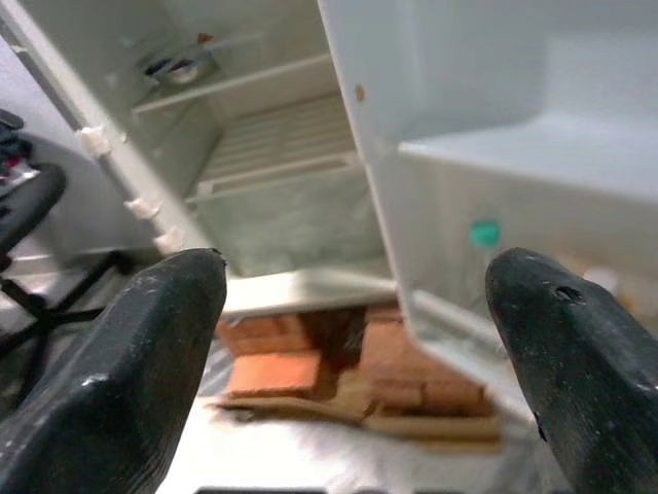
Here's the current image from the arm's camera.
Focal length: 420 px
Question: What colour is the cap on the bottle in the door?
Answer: Green

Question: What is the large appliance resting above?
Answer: Bricks on the floor

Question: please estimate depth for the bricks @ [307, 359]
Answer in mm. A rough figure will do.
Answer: around 885 millimeters

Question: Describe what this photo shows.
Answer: An open, mostly empty refrigerator is seen at a tilt, with its door swung out to the right and a few items on a shelf and in the door. Reddish-brown bricks lie beneath it, and part of a black frame is visible at the left. Two dark gripper fingers reach in from the lower corners.

